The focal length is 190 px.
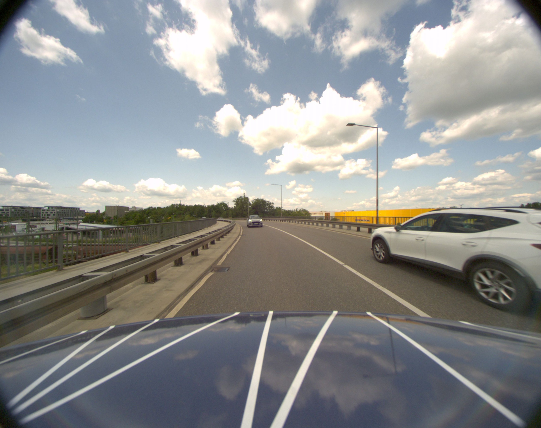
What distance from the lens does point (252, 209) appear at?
74139 mm

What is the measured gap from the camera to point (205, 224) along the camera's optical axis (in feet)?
64.1

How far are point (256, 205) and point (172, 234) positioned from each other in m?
62.7

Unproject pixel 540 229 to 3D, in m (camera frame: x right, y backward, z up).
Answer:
(3.54, -2.50, -0.17)

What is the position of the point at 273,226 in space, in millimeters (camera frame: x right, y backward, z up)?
(267, -24404, -1372)

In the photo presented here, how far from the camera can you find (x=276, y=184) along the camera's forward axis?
4472 cm

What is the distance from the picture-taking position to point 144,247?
8270 mm

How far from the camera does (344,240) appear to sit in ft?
35.8

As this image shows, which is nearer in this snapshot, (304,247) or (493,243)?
(493,243)

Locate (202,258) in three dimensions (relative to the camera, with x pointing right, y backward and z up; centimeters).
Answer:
(-252, -697, -156)

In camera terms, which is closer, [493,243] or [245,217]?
[493,243]

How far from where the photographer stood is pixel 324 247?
902 centimetres

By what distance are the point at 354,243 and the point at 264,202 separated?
6491 centimetres

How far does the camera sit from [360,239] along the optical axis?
36.6 ft

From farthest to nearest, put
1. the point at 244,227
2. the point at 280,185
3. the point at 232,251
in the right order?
the point at 280,185, the point at 244,227, the point at 232,251

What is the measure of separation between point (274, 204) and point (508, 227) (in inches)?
2914

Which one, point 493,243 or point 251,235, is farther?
point 251,235

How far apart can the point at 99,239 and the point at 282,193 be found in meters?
40.6

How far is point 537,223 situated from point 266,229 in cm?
1776

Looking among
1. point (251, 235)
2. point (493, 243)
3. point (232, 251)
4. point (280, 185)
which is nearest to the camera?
point (493, 243)

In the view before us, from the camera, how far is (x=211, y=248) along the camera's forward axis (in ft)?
29.9

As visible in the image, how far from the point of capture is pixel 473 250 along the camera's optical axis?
3.07 meters

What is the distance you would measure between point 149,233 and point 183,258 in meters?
4.85
